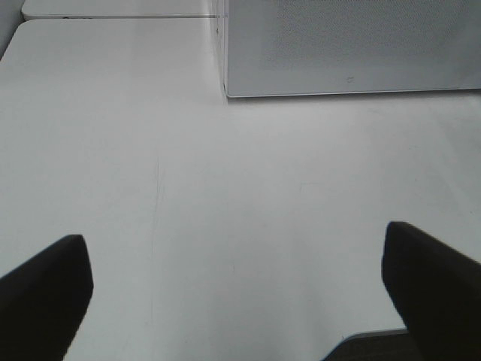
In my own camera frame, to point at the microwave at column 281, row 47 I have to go up.
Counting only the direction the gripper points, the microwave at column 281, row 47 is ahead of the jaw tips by 38.9 centimetres.
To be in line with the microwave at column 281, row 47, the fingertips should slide 5.9 centimetres to the right.
